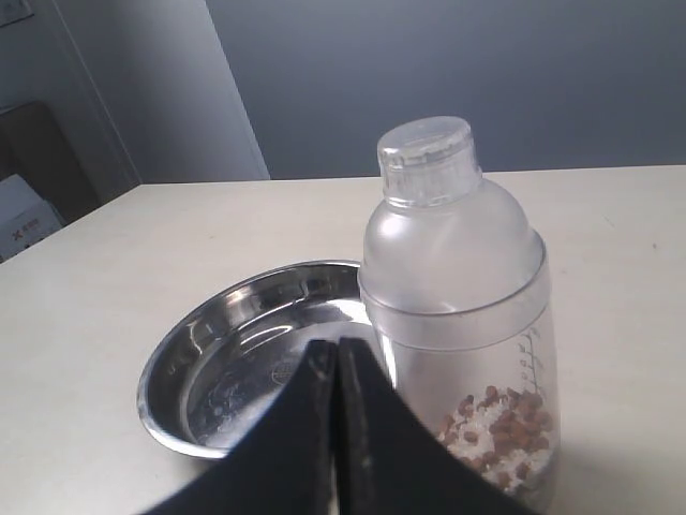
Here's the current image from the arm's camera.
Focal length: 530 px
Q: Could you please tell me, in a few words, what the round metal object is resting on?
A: On the pale tabletop
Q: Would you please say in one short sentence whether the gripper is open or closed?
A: The gripper appears to be closed.
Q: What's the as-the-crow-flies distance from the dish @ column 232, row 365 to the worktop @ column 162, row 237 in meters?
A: 0.337 m
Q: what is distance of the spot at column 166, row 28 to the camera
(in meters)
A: 1.171 m
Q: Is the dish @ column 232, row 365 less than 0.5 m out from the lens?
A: yes
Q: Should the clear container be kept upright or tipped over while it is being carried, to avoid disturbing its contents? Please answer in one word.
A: Upright
